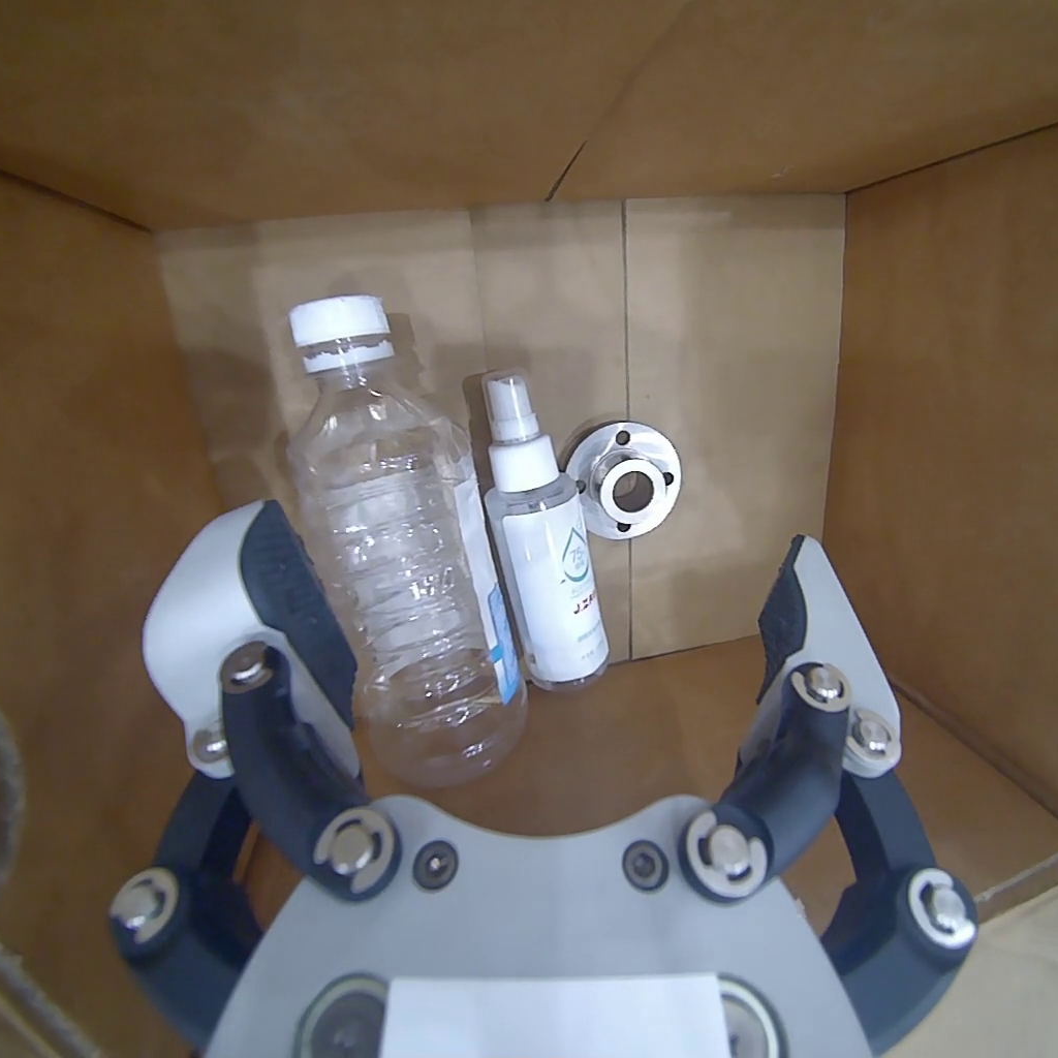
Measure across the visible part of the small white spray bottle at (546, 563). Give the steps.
True size: about 14.5 cm
Opposite edges: (501, 371), (576, 687)
Size in pixels = sqrt((576 - 501)^2 + (687 - 371)^2) = 325 px
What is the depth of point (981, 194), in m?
0.16
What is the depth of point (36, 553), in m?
0.12
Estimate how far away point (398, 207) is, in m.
0.18
